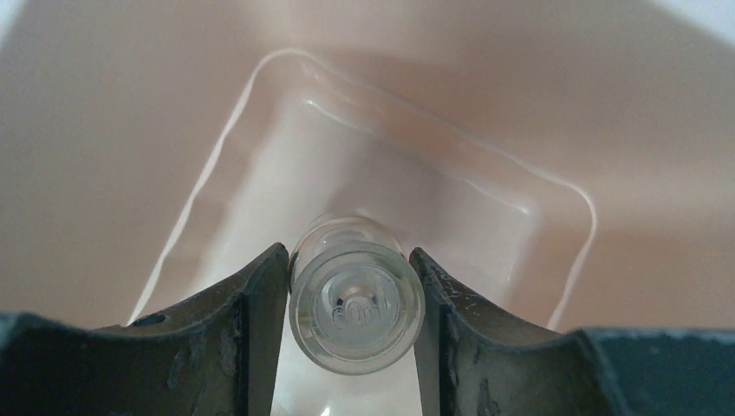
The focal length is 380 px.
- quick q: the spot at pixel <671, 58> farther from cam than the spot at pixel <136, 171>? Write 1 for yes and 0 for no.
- 0
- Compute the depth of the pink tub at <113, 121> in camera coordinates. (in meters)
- It's roughly 0.106m from the lens.
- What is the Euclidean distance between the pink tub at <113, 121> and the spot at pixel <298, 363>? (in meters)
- It comes to 0.154m.
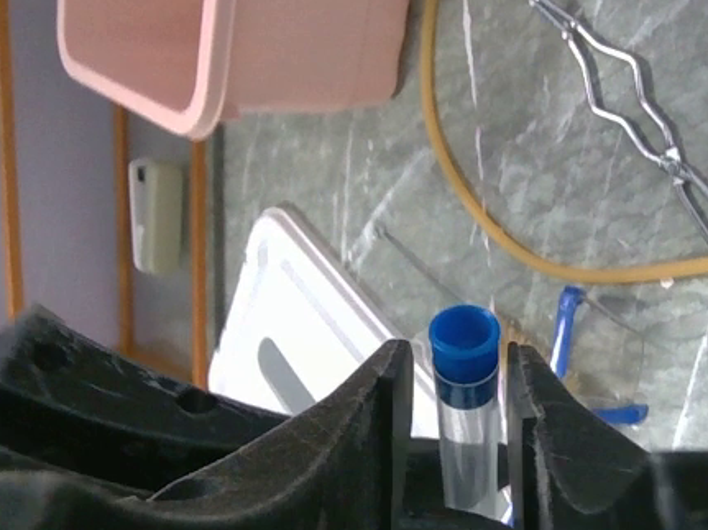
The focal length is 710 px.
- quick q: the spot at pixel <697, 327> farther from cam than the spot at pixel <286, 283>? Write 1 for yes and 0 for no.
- 0
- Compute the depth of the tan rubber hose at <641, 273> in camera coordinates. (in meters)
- It's roughly 0.336m from the lens.
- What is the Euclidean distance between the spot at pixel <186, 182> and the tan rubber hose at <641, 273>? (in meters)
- It comes to 0.462m.
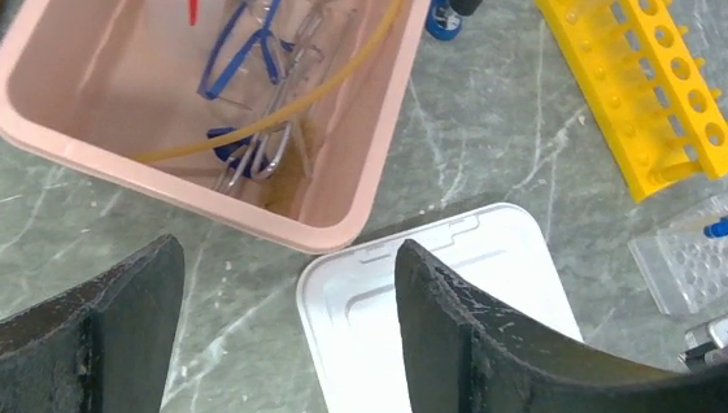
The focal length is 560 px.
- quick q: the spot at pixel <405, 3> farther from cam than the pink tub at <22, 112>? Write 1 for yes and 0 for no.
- 1
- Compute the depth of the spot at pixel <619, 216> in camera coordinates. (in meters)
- It's roughly 0.572m from the lens.
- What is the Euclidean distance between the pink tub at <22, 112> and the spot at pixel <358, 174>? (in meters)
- It comes to 0.188m.
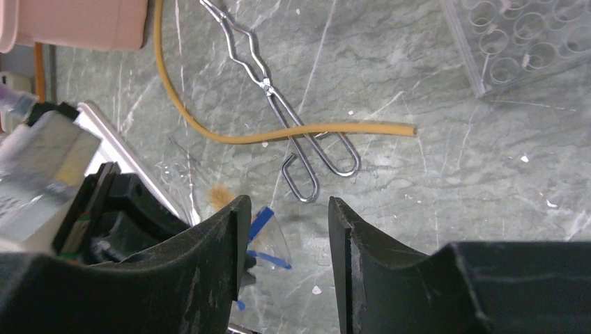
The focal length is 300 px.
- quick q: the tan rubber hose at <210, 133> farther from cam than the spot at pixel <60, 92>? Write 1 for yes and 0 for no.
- 0
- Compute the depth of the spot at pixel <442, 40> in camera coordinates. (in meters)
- It's roughly 0.227m from the lens.
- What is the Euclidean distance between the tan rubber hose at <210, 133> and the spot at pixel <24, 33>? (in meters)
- It comes to 0.184m.
